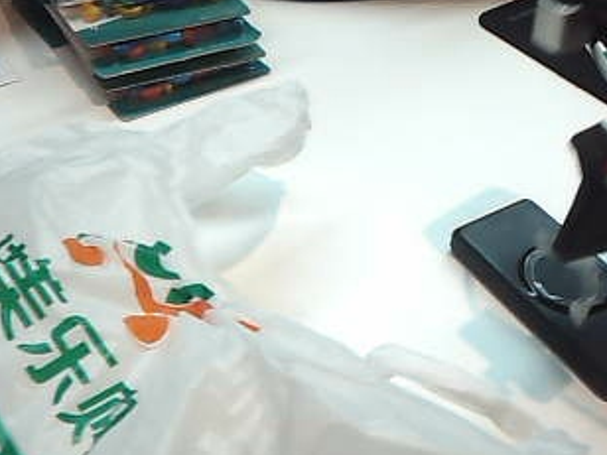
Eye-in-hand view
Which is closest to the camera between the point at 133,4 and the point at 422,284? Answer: point at 422,284
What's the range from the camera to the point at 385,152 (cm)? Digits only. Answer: 63.4
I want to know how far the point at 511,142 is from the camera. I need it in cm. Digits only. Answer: 65.5
